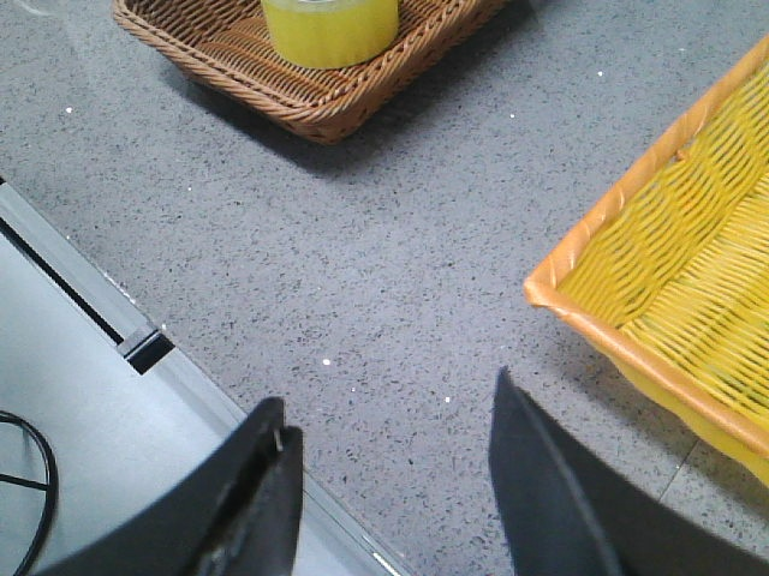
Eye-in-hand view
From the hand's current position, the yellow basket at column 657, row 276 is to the right.
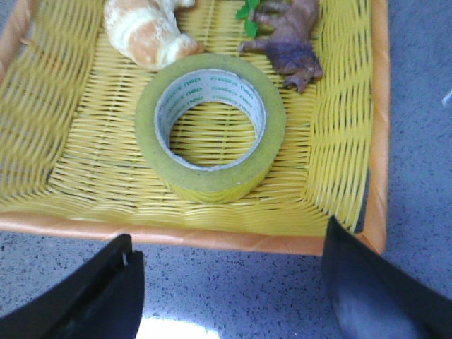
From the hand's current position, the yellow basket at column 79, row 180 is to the left.
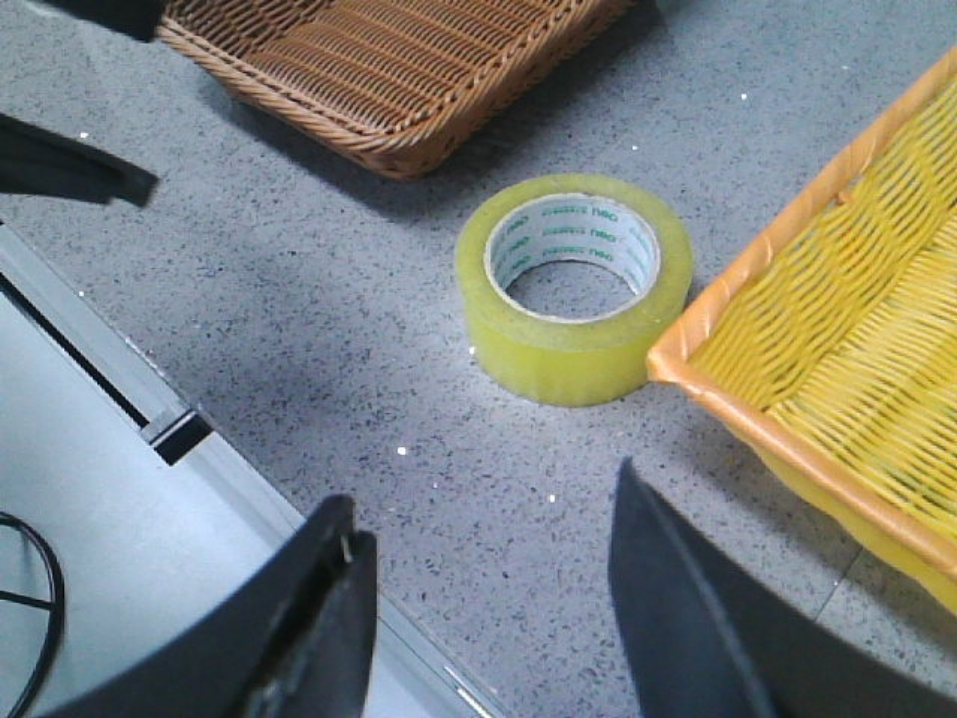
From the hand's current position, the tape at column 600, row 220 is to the right.
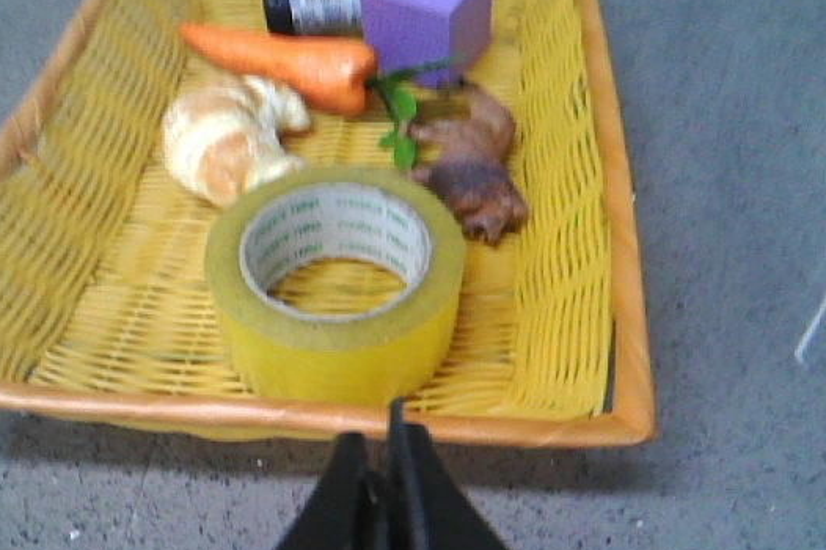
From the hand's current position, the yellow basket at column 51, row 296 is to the left.
